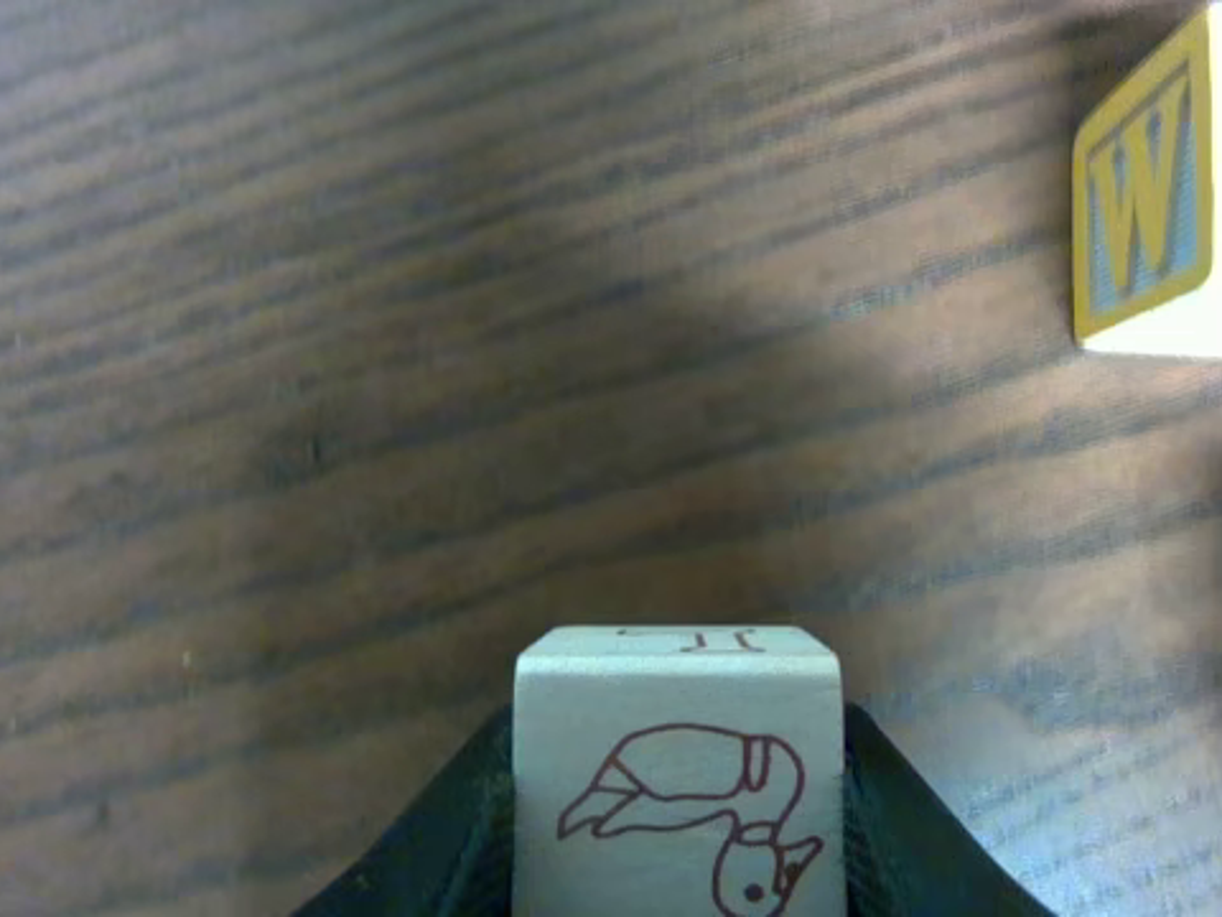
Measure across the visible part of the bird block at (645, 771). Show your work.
True size ≈ 3.0 cm
Opposite edges: (515, 771), (841, 771)
Apparent size = 841 - 515 = 326 px
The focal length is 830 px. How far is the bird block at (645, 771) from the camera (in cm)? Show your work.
Depth = focal length * true size / apparent size = 830 * 3.0 / 326 = 7.6 cm
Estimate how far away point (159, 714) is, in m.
0.105
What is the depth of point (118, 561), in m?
0.107
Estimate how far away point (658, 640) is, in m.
0.088
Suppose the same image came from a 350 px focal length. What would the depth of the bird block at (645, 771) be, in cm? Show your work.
Depth = focal length * true size / apparent size = 350 * 3.0 / 326 = 3.2 cm
